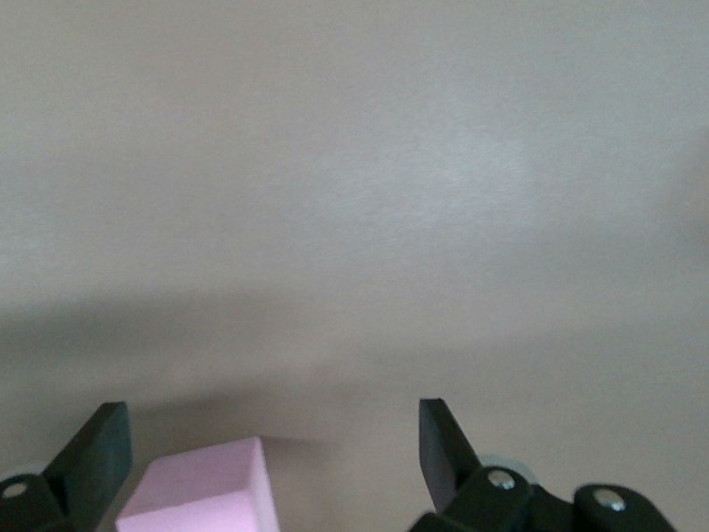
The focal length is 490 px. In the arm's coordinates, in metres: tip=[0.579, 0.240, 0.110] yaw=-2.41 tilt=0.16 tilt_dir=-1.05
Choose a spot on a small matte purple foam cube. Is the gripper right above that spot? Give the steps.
Small matte purple foam cube: pixel (210, 488)
Spot straight below the gripper: (280, 342)
Gap right in the image ≈ -0.032 m
Gap up in the image ≈ -0.057 m
Image right, in the arm's axes = (cos(yaw), sin(yaw)) = (cos(-2.41), sin(-2.41)) = (-0.744, -0.668)
Image up, in the arm's axes = (-sin(yaw), cos(yaw)) = (0.668, -0.744)
Move = gap right · image right + gap up · image up = -0.032 · (-0.744, -0.668) + (-0.057) · (0.668, -0.744) = (-0.014, 0.064) m
Goal = tip + move = (0.579, 0.240) + (-0.014, 0.064) = (0.565, 0.304) m
Distance to move = √((-0.014)² + 0.064²) = 0.066 m
Lined up (within 0.02 m)? 0.066 ≥ 0.02, so no
